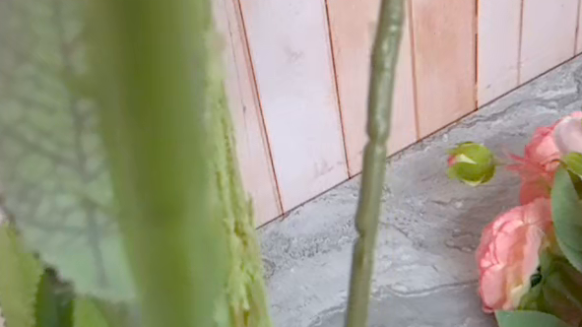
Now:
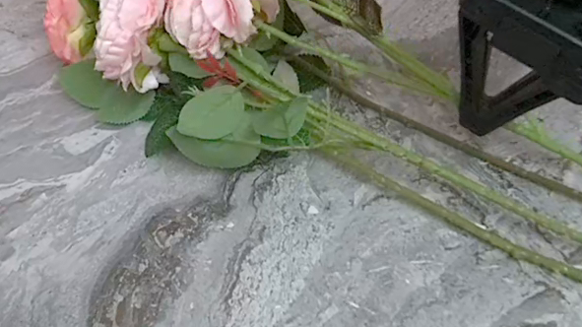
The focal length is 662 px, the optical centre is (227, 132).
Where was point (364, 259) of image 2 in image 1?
out of view
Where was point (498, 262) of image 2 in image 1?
out of view
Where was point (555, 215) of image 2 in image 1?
out of view
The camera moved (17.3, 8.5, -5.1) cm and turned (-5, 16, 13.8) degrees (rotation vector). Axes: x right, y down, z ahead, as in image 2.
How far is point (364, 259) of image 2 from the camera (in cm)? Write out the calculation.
Match in image 1: out of view, so can't triangulate
Estimated depth ≈ 33.7 cm
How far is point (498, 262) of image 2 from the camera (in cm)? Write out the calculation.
Match in image 1: out of view, so can't triangulate
Estimated depth ≈ 32.2 cm
